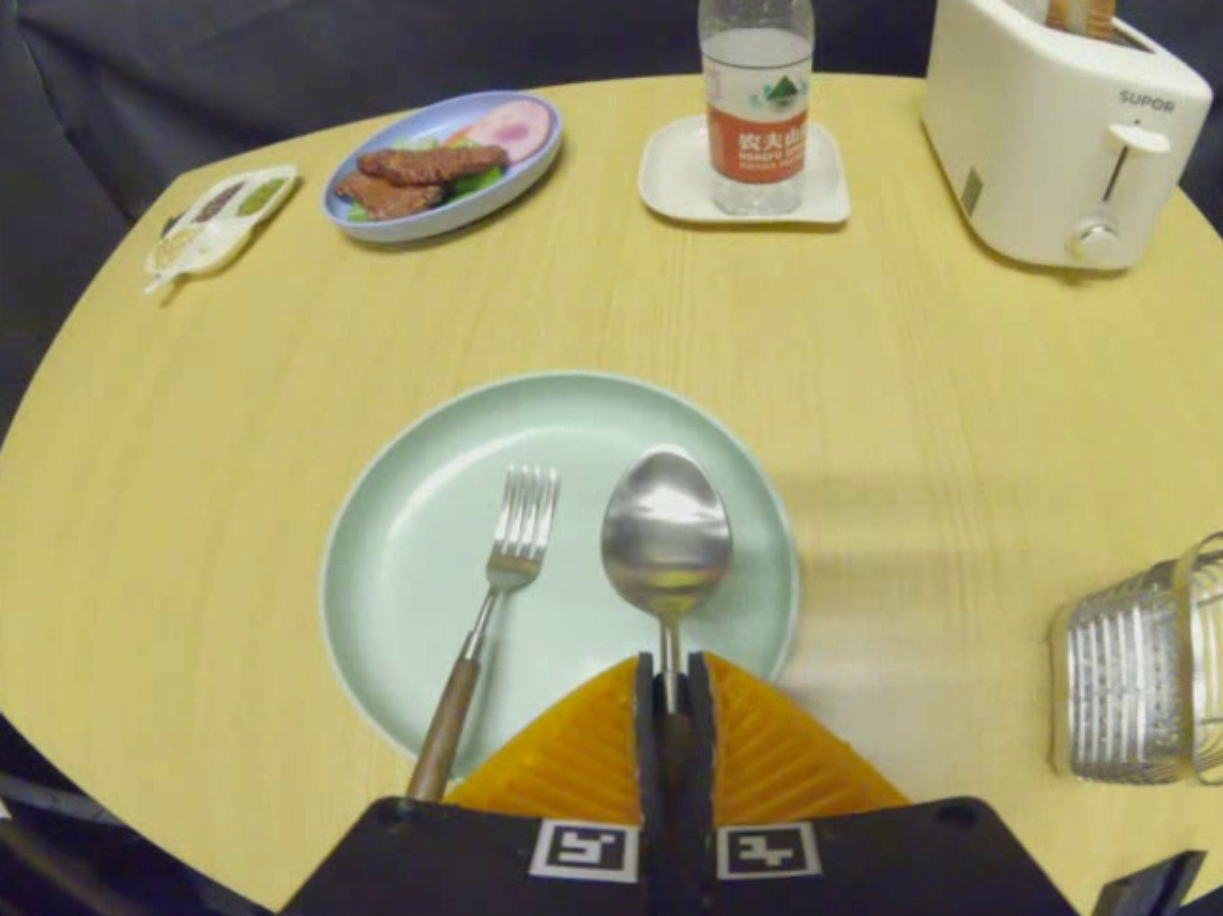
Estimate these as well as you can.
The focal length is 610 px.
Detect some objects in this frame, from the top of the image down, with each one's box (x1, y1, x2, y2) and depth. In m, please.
1. white square tray: [639, 114, 851, 226]; 0.420 m
2. brown cooked meat: [358, 144, 506, 186]; 0.399 m
3. brown cooked meat: [334, 173, 444, 220]; 0.387 m
4. light green plate: [320, 372, 800, 778]; 0.242 m
5. fork with wooden handle: [406, 467, 559, 800]; 0.257 m

